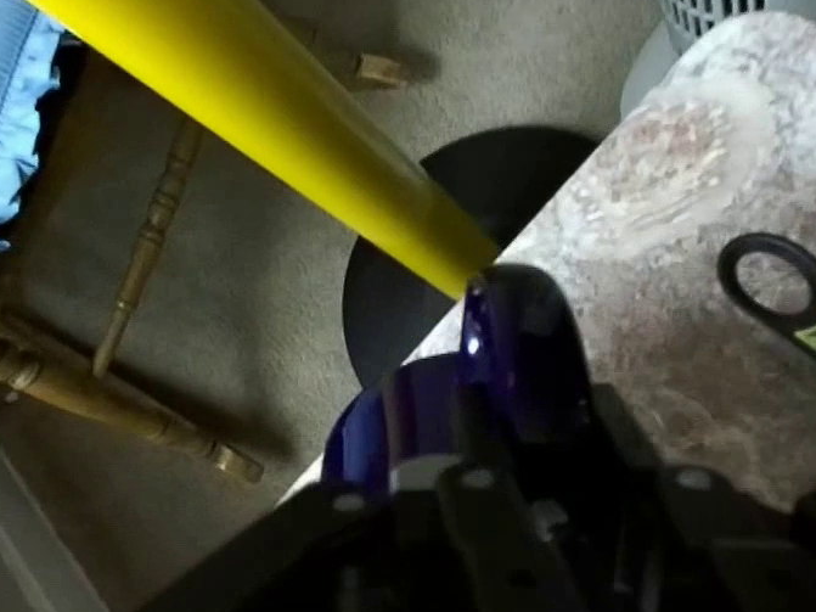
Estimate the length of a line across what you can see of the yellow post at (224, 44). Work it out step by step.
Physical size ≈ 5.9 cm
Endpoints: (180, 108), (256, 0)
Apparent size = √((256 - 180)² + (108 - 0)²) = 132 px
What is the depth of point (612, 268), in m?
0.305
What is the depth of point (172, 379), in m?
1.065
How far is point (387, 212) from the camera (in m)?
0.578
